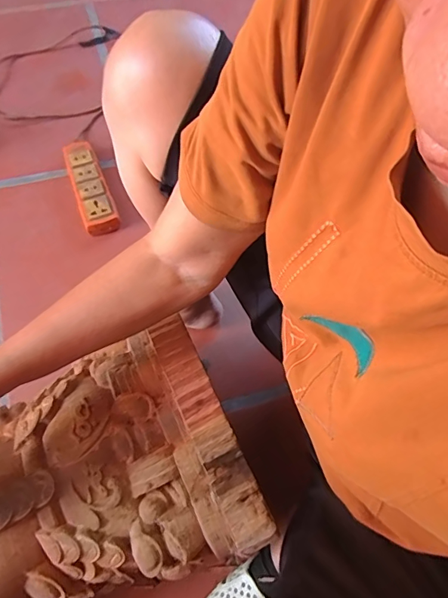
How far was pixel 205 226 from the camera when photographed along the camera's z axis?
0.340 metres

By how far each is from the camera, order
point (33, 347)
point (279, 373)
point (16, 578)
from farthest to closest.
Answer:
point (279, 373) > point (16, 578) > point (33, 347)

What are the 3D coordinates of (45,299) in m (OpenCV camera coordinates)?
(-0.299, 0.002, 0.719)

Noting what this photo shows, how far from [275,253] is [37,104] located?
0.808 m

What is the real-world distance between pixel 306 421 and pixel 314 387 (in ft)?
0.091

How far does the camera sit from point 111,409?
459 millimetres

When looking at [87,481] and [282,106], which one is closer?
[282,106]

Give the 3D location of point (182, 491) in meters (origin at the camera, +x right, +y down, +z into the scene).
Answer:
(-0.042, 0.194, 0.435)

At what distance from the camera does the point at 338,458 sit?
304mm

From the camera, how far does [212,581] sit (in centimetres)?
56.8

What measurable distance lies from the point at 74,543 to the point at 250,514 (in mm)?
174

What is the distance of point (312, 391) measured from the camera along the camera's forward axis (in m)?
0.348

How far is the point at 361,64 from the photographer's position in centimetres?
21.4

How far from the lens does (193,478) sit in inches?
16.83

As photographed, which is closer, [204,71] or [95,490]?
[204,71]

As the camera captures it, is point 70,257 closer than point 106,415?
No

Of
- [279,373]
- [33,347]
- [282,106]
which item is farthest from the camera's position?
[279,373]

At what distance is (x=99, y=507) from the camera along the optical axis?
0.419 metres

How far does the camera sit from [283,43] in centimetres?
23.1

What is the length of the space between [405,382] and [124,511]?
318 mm

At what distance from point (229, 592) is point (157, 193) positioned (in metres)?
0.484

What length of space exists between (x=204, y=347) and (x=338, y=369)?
379 millimetres

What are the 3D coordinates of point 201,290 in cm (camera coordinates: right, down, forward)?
(-2.1, -0.8, 40.5)
